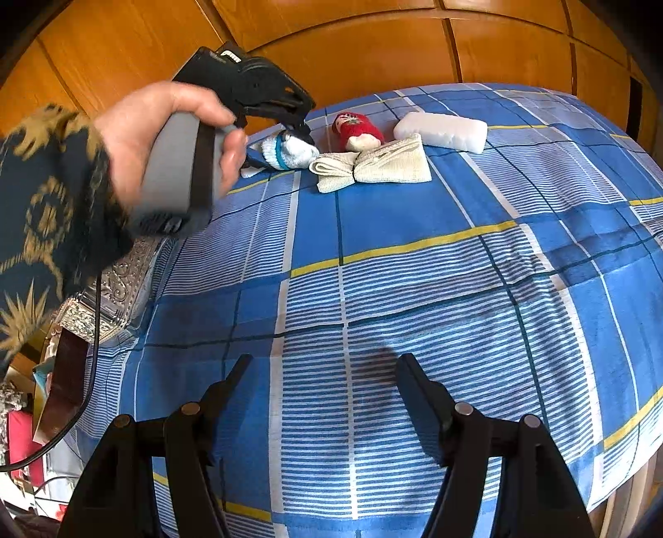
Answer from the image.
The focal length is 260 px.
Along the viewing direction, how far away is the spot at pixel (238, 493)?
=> Roughly 10.1 cm.
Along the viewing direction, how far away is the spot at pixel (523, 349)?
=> Roughly 9.6 cm.
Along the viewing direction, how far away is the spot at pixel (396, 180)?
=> Roughly 19.3 cm.
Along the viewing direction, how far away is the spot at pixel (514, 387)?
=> Roughly 8.9 cm.
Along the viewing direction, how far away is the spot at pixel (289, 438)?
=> Roughly 11.3 cm.
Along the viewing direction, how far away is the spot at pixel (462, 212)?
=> Roughly 15.7 cm.
